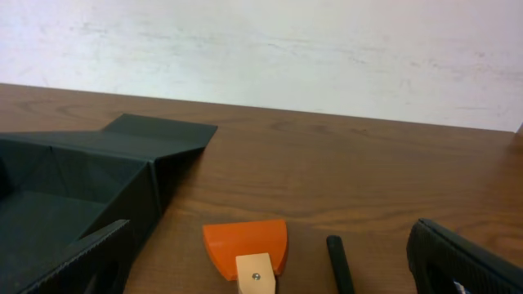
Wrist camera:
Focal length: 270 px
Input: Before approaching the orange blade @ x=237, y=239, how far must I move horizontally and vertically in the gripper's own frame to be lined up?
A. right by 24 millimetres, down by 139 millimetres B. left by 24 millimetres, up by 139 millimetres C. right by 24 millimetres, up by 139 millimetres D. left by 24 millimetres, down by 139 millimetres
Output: D
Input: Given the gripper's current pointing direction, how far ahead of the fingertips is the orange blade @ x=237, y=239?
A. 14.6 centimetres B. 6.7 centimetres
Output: A
